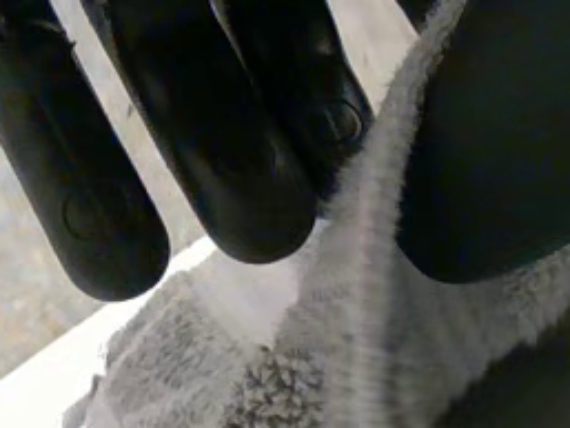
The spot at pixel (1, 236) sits five hundred ninety-six millimetres from the camera.
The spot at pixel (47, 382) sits five hundred eighteen millimetres from the camera.
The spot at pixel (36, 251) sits six hundred millimetres from the camera.
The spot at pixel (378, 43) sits six hundred forty-four millimetres from the camera.
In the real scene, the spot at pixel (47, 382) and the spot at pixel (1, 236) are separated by one hundred twenty-four millimetres, point to point.
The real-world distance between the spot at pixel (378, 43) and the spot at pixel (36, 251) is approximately two hundred eighty-two millimetres.
